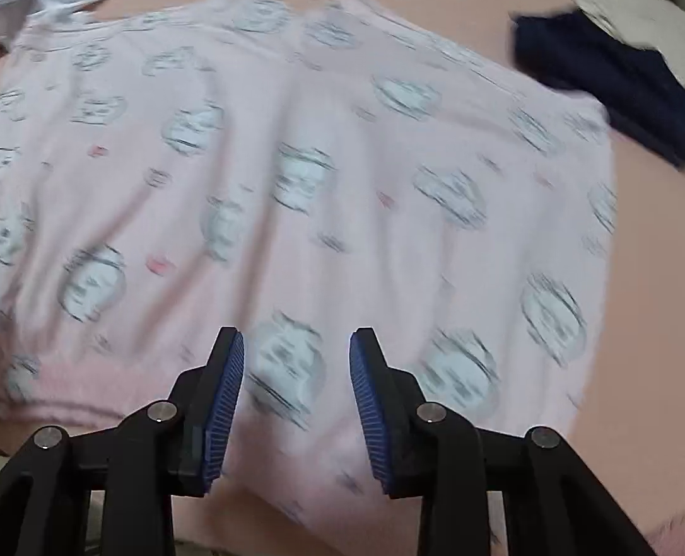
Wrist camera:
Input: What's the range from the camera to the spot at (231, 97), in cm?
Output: Approximately 22.4 cm
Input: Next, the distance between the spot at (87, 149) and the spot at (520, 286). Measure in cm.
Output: Approximately 26.3 cm
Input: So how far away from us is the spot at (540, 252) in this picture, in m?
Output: Approximately 0.196 m
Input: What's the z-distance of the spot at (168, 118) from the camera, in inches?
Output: Approximately 8.3 in
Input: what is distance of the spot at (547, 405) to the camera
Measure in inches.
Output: Approximately 6.3 in
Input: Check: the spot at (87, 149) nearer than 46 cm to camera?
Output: Yes
